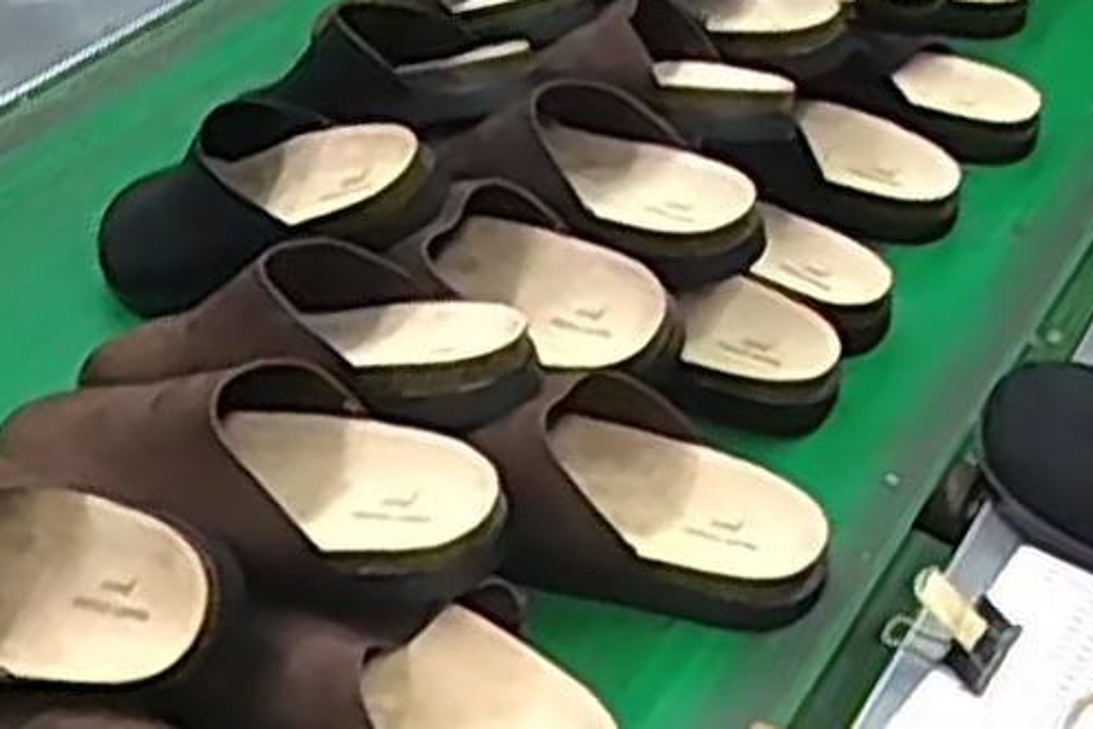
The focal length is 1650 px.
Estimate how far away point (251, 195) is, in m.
0.956
